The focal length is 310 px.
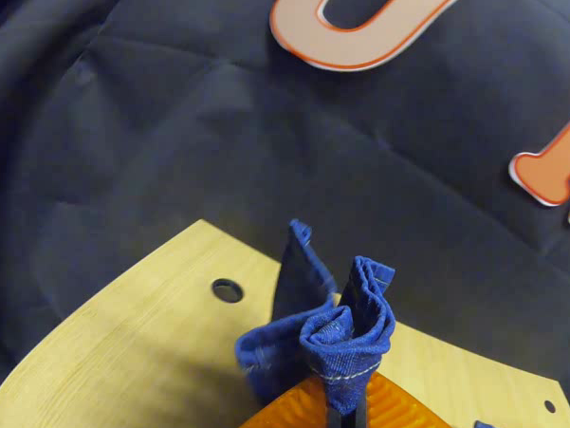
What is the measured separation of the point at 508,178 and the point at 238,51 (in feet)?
1.607

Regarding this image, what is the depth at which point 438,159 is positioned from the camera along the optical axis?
0.383m

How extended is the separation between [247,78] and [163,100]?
0.168m

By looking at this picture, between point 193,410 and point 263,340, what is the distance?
239mm

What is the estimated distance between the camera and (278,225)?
0.574 metres

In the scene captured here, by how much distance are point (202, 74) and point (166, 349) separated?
49.5cm

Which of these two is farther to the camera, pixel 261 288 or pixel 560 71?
pixel 261 288

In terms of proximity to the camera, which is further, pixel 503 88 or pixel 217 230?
pixel 217 230

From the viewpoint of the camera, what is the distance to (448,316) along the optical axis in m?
0.504

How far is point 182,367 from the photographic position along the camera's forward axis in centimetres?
32.0

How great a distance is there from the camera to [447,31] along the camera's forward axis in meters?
0.283

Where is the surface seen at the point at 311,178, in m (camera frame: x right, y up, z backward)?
(0.042, 0.066, -0.499)

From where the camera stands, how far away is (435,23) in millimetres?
284

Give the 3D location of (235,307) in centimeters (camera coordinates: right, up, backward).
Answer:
(-8.4, -16.6, -46.1)

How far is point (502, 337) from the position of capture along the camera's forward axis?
473 millimetres

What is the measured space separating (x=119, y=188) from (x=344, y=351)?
2.044 ft

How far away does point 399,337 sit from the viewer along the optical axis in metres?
0.523

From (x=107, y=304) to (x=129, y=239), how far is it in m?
0.304

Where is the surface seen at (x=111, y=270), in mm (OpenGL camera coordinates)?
(-430, -139, -641)

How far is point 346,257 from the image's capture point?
53.9 cm

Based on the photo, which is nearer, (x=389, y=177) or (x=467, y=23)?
(x=467, y=23)
